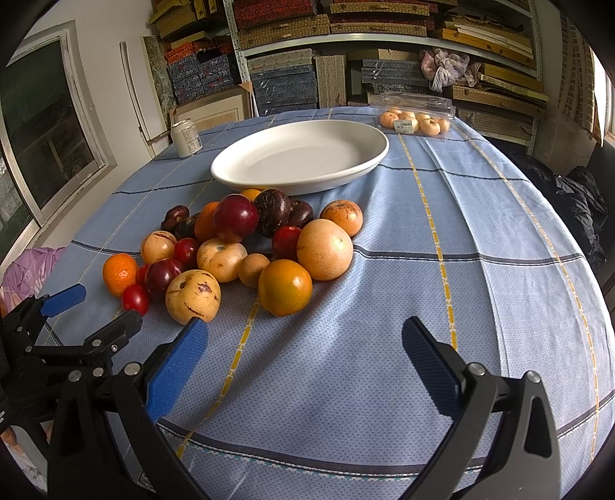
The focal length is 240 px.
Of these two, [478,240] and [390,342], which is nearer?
[390,342]

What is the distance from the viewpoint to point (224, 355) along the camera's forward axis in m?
0.153

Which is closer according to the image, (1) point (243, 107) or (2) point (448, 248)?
(2) point (448, 248)

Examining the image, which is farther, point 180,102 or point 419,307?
point 180,102

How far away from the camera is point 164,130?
1.325 meters

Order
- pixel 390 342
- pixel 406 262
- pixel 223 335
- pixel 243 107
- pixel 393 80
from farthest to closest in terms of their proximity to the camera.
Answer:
pixel 243 107 → pixel 393 80 → pixel 406 262 → pixel 223 335 → pixel 390 342

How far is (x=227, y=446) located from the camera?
0.336ft

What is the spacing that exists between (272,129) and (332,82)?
1070 millimetres

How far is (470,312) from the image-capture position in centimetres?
14.2

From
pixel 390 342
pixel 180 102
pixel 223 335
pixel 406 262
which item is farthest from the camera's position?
pixel 180 102

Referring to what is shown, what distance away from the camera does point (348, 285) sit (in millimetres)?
175

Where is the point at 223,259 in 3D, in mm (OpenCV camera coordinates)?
(-65, 5, 182)

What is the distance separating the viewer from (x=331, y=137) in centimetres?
38.6

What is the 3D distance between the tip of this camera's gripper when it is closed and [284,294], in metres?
0.028

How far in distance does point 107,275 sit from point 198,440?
0.178 metres

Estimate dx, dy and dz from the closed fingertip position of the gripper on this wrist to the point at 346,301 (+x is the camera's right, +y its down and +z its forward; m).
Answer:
(0.030, -0.001, 0.040)

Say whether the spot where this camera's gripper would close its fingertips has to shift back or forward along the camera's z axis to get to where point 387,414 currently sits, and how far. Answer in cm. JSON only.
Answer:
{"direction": "back", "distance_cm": 1.9}

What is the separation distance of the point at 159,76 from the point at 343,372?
196.0 centimetres

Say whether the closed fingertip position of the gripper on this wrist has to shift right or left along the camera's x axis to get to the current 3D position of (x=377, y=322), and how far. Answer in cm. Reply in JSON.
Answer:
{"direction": "right", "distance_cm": 5.0}

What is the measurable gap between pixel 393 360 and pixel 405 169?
0.857ft

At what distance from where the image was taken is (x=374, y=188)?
0.855 feet

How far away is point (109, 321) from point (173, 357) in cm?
19.9

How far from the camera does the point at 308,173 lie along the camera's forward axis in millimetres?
304

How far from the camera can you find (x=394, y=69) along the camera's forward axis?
94.6 centimetres

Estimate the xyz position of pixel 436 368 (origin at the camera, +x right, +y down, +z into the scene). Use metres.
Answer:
(0.049, 0.042, 0.070)

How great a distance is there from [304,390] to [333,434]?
0.034 m

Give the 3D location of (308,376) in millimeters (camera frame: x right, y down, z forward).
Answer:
(3, 77, 134)
